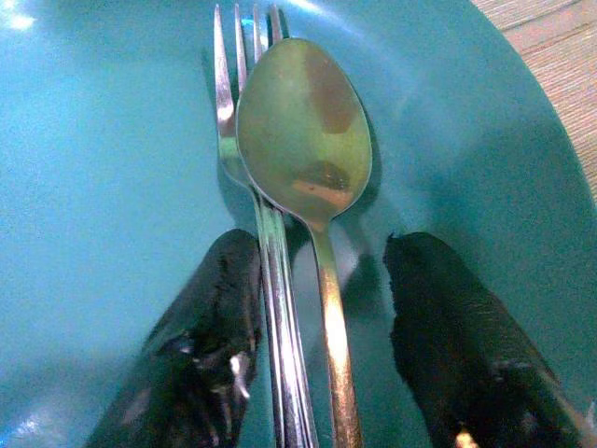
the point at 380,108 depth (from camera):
120 millimetres
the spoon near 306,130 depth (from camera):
105 millimetres
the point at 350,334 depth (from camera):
99 millimetres
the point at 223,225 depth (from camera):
107 millimetres
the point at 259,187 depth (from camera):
101 millimetres
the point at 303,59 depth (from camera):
110 millimetres
